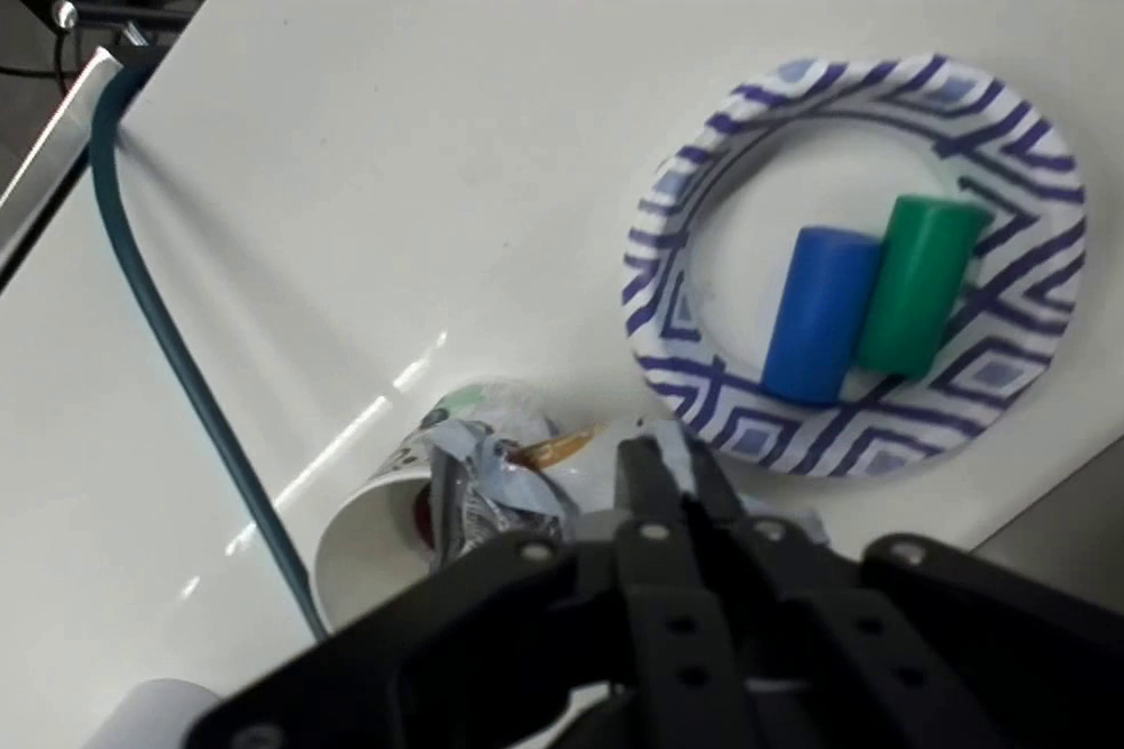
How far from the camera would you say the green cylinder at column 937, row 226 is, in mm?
284 millimetres

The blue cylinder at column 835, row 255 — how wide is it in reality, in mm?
29 millimetres

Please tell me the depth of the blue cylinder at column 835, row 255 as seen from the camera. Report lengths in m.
0.291 metres

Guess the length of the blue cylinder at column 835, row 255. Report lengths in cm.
6.4 centimetres

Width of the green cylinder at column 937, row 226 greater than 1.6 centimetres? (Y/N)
Y

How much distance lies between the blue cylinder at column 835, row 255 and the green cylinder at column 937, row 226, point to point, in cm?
3.4 centimetres

